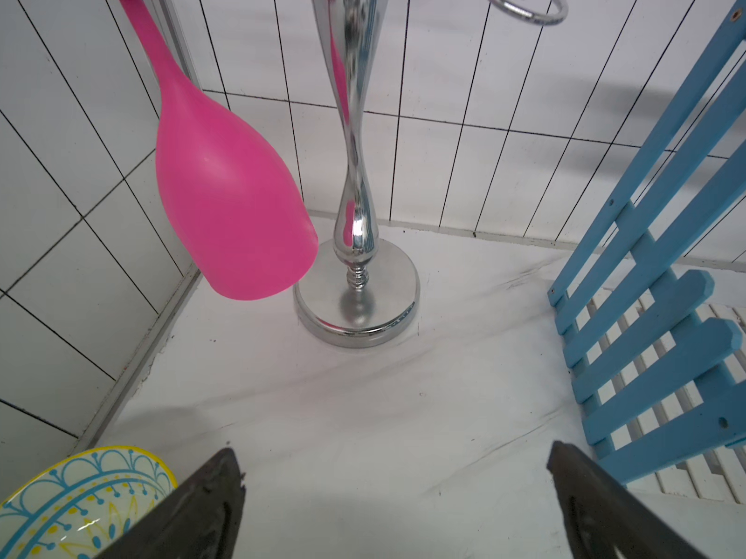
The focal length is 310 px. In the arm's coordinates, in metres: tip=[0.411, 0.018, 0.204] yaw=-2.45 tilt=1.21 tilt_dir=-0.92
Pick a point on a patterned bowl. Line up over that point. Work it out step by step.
Patterned bowl: pixel (80, 503)
Spot straight below the gripper: (361, 531)
Error right in the image ~ -0.195 m
Error up in the image ~ 0.011 m
Image right, in the arm's axes = (cos(yaw), sin(yaw)) = (cos(-2.45), sin(-2.45)) = (-0.770, -0.638)
Image up, in the arm's axes = (-sin(yaw), cos(yaw)) = (0.638, -0.770)
Move = error right * image right + error up * image up = -0.195 * (-0.770, -0.638) + 0.011 * (0.638, -0.770) = (0.157, 0.116) m
Goal = tip + move = (0.411, 0.018) + (0.157, 0.116) = (0.568, 0.134) m
Length of the move = sqrt(0.157**2 + 0.116**2) = 0.195 m
Lined up already (within 0.02 m)? 0.195 >= 0.02, so no
